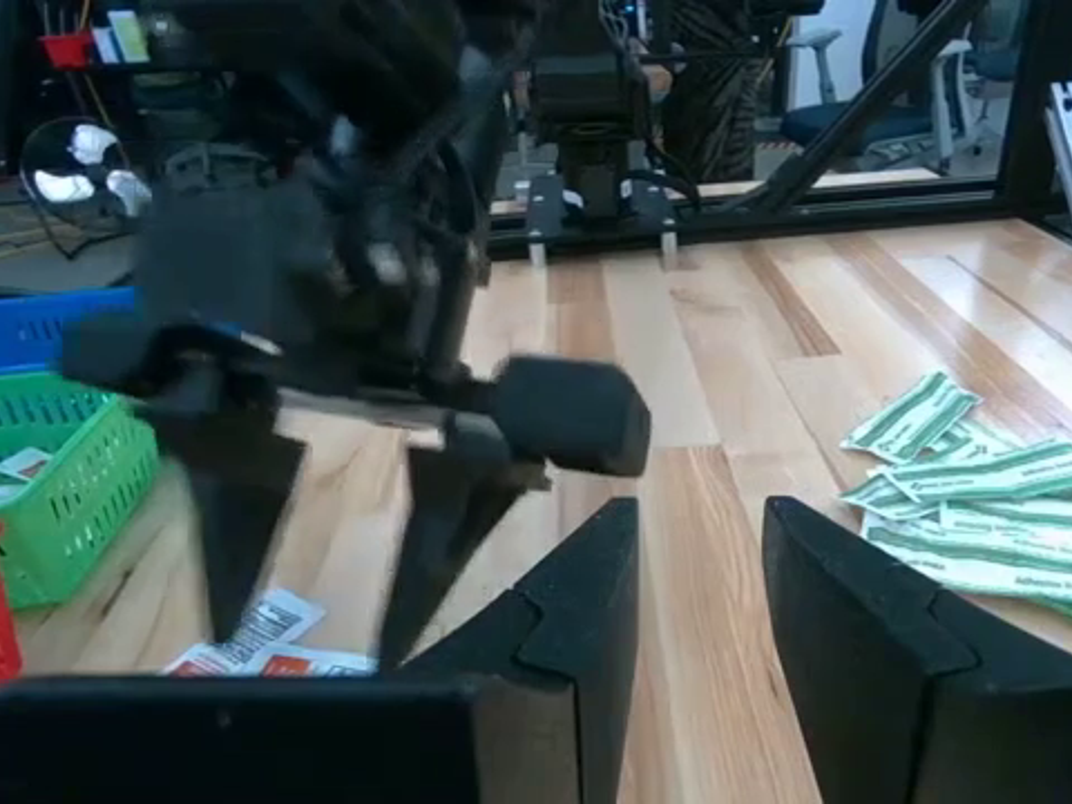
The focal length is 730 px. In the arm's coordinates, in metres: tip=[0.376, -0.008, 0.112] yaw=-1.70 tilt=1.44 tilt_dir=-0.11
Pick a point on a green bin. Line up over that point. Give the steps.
Green bin: pixel (1, 414)
Where the gripper would land: below the picture
Offset right in the picture ≈ -0.318 m
Offset up in the picture ≈ 0.206 m
Picture right, in the arm's axes = (cos(yaw), sin(yaw)) = (cos(-1.70), sin(-1.70)) = (-0.129, -0.992)
Picture up, in the arm's axes = (-sin(yaw), cos(yaw)) = (0.992, -0.129)
Move = offset right * picture right + offset up * picture up = -0.318 * (-0.129, -0.992) + 0.206 * (0.992, -0.129) = (0.245, 0.289) m
New position = tip + move = (0.376, -0.008) + (0.245, 0.289) = (0.621, 0.281) m
Length of the move = sqrt(0.245^2 + 0.289^2) = 0.379 m
Lined up before the move (within 0.02 m)? 0.379 >= 0.02, so no
